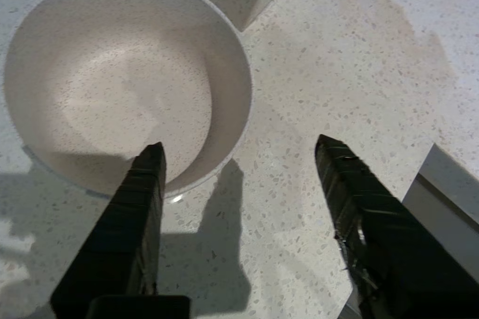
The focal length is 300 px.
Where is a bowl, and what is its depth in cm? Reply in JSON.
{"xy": [122, 87], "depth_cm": 19.8}
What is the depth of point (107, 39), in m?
0.186
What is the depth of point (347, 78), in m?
0.247
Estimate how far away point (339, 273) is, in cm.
20.6
